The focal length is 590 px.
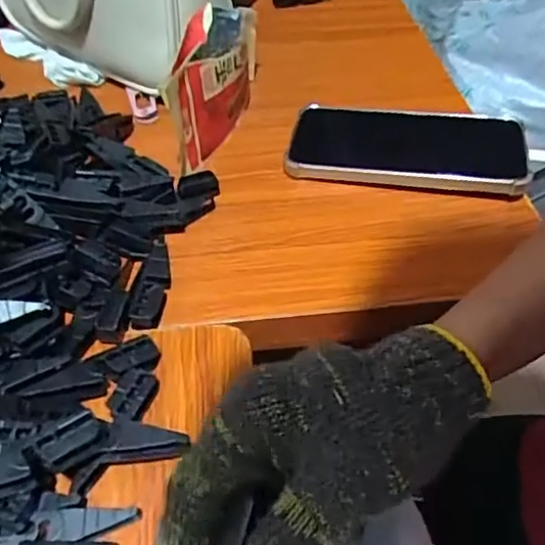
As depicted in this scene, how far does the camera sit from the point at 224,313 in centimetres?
34.6

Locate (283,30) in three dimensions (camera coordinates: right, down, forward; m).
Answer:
(0.011, -0.240, 0.587)

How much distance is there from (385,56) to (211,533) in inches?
18.30

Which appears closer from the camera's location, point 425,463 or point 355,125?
point 425,463

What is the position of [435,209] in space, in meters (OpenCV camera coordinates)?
(0.112, -0.044, 0.409)

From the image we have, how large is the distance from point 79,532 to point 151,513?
0.103 feet

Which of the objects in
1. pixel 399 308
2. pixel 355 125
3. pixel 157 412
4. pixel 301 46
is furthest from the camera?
pixel 301 46

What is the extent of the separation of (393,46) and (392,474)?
1.517 feet

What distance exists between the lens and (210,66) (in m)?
0.400

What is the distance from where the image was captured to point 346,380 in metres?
0.225

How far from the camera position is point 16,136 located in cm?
39.0

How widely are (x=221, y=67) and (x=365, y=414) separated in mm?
284

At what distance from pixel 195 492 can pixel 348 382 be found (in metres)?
0.068

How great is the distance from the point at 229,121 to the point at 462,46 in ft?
2.399

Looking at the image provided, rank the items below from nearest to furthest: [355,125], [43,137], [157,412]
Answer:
[157,412]
[43,137]
[355,125]

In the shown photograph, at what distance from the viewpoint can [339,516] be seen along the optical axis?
21.4cm

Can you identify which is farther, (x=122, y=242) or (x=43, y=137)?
(x=43, y=137)

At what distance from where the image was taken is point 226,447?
0.711 feet

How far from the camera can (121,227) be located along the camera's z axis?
370 millimetres

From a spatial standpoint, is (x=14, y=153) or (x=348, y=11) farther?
(x=348, y=11)

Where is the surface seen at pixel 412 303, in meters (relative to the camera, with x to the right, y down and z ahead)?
(0.082, 0.018, 0.348)

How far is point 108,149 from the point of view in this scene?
16.54 inches

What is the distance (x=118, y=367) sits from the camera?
0.301 metres
